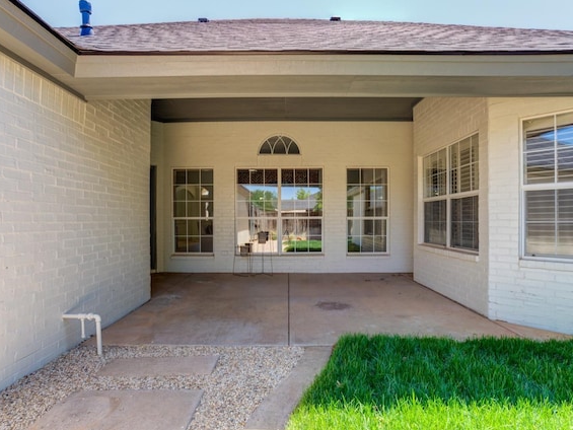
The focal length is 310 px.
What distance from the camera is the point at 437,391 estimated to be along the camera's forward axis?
2563 mm

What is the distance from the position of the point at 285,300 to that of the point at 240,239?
318cm

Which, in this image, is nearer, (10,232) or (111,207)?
(10,232)

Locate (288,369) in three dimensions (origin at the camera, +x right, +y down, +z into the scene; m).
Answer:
(0.02, 1.59, 3.16)

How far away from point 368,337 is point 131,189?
4.33 m

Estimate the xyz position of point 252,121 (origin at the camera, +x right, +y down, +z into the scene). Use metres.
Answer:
(-0.95, -2.58, 8.46)

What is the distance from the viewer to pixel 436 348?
136 inches

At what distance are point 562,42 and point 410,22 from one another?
159 inches

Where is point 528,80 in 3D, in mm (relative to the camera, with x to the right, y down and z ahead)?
(2863, -1588, 3704)

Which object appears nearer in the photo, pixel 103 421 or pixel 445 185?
pixel 103 421

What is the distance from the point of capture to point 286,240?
8626 millimetres

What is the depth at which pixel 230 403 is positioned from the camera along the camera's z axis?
2585 millimetres

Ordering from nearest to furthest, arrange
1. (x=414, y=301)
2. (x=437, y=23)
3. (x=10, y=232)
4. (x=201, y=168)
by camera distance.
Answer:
(x=10, y=232)
(x=414, y=301)
(x=437, y=23)
(x=201, y=168)

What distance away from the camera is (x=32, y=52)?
287 centimetres

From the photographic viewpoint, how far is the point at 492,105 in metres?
4.77

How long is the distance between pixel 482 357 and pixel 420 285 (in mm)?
3927

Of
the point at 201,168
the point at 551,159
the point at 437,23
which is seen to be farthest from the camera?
the point at 201,168

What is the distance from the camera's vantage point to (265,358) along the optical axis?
135 inches

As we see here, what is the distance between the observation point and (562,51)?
137 inches

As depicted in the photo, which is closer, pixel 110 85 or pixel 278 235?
pixel 110 85

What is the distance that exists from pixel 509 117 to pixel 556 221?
5.35 ft

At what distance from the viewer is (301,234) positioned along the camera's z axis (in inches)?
339

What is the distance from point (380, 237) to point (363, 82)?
568 centimetres
